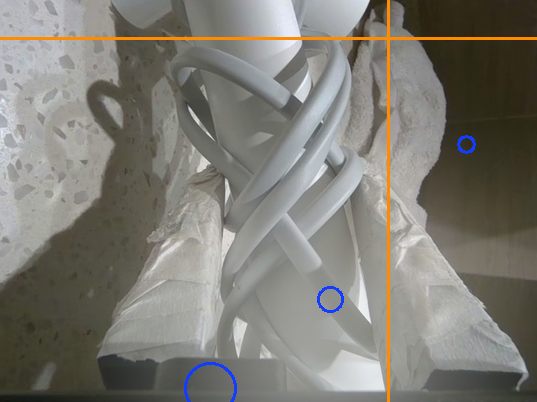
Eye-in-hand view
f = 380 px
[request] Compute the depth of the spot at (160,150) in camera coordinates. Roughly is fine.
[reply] Estimated at 6 inches.
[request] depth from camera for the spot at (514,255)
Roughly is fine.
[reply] The camera is 15 inches from the spot at (514,255).
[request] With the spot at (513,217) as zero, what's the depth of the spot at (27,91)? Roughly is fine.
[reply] Just about -11 inches.
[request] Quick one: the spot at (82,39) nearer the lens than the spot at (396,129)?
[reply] yep
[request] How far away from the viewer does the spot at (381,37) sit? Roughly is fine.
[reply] Looks like 14 inches.
